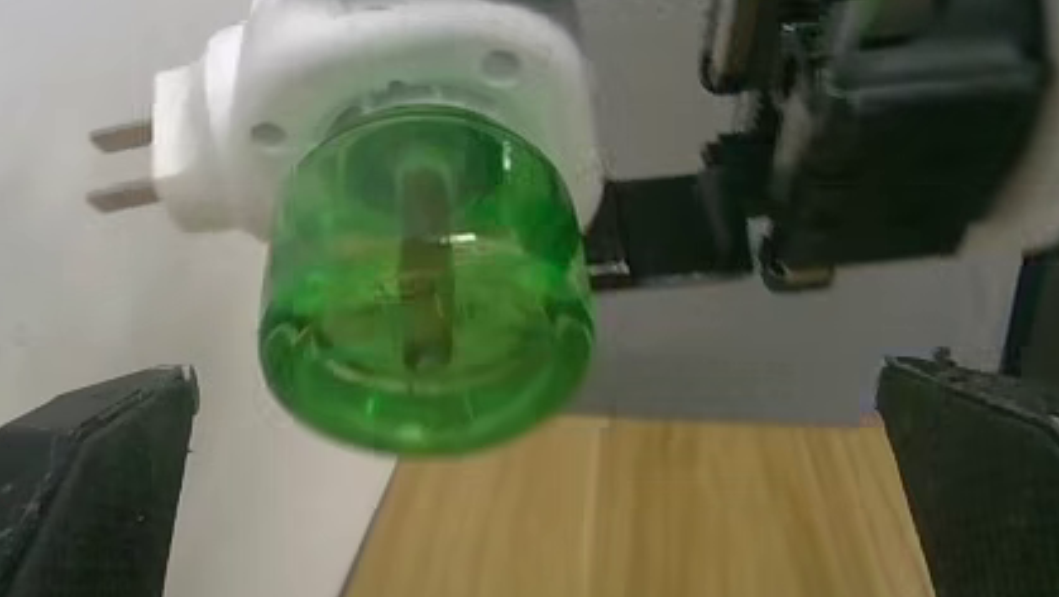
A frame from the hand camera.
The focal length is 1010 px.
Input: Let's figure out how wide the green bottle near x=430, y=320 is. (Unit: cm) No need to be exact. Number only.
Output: 4
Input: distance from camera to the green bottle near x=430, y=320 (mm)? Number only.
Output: 116
